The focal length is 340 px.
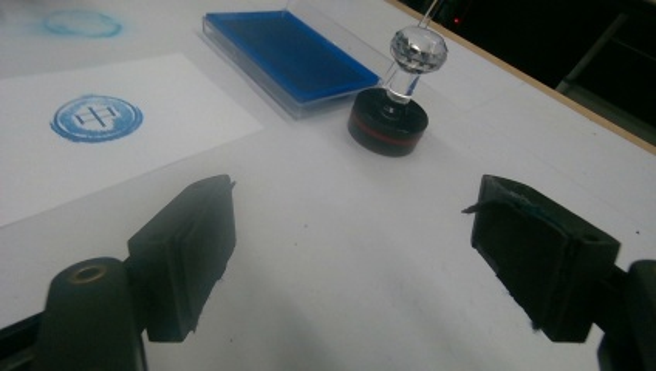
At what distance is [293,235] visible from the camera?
0.17 meters

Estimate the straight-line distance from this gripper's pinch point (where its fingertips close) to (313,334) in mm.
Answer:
59

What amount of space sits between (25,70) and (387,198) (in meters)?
0.23

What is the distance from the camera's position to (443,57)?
195 mm

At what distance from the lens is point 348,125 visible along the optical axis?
9.32 inches

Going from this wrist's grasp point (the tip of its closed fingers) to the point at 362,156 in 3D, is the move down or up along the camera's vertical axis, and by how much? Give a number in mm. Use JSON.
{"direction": "up", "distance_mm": 25}

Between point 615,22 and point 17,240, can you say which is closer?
point 17,240

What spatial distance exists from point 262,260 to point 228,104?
121mm

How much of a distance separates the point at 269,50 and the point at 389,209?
0.16 m

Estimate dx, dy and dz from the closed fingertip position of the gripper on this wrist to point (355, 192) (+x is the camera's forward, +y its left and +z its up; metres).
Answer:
(0.084, -0.007, 0.002)

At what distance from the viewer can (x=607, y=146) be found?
0.33 meters

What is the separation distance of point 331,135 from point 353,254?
9.4 cm

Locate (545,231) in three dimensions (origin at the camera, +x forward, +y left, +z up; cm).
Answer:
(7.2, -4.7, -1.0)

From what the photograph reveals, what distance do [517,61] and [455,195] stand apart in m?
1.73

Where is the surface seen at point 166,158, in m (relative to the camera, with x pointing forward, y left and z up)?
(0.179, 0.086, 0.014)

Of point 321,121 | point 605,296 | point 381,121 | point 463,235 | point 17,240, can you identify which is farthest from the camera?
point 321,121

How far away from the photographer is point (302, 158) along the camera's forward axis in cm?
20.6

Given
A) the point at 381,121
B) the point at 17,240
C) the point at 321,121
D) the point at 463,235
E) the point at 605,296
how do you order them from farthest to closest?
the point at 321,121 → the point at 381,121 → the point at 463,235 → the point at 17,240 → the point at 605,296

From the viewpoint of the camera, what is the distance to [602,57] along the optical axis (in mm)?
1327

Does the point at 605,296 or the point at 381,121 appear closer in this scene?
the point at 605,296

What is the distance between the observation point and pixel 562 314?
0.227 feet

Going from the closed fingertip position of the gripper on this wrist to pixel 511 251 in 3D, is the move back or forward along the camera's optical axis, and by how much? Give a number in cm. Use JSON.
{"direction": "back", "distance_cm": 3.0}

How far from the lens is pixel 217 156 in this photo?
0.622 ft

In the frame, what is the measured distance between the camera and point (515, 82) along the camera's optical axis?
39.1 cm

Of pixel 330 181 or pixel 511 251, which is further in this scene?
pixel 330 181

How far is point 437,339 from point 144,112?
0.657 feet

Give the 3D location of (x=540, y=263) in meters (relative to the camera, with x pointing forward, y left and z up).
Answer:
(0.073, -0.047, -0.017)
